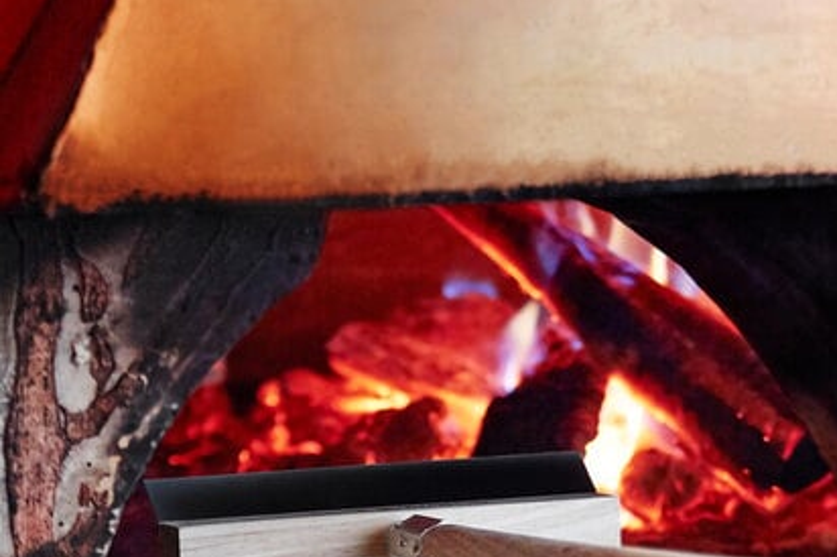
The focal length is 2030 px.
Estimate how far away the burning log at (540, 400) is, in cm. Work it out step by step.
Endpoints: (487, 406), (601, 405)
Real size ≈ 12.6 cm
Apparent size = √((601 − 487)² + (406 − 405)²) = 114 px
Distance from the camera = focal length × real size / apparent size = 2030 × 12.6 / 114 = 224.4 cm
